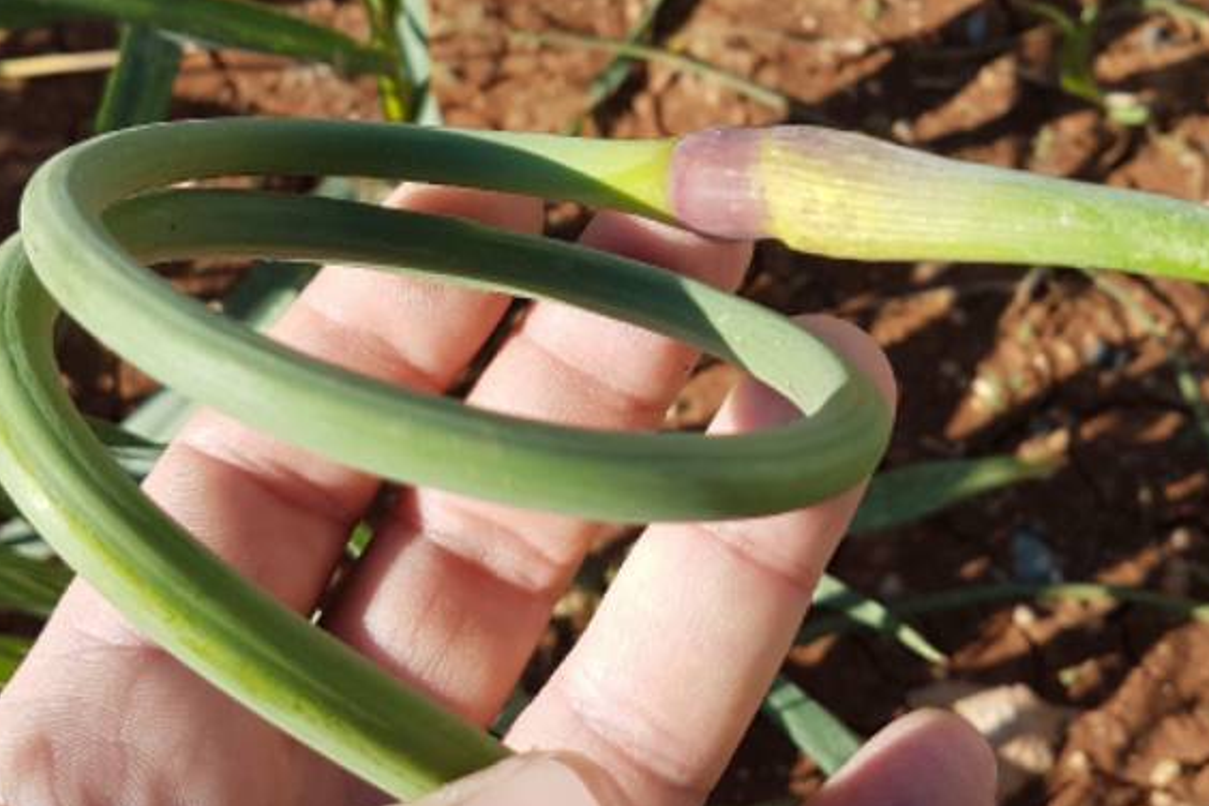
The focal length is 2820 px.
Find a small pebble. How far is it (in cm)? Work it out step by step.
Pixel: (1004, 725)
Edges: (933, 684), (1055, 757)
Apparent size = √((1055 − 933)² + (757 − 684)²) = 142 px
True size ≈ 1.8 cm
Depth = focal length × true size ÷ apparent size = 2820 × 1.8 ÷ 142 = 35.7 cm
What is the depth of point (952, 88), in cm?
40.9
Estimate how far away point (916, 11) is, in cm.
41.7
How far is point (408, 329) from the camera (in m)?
0.34
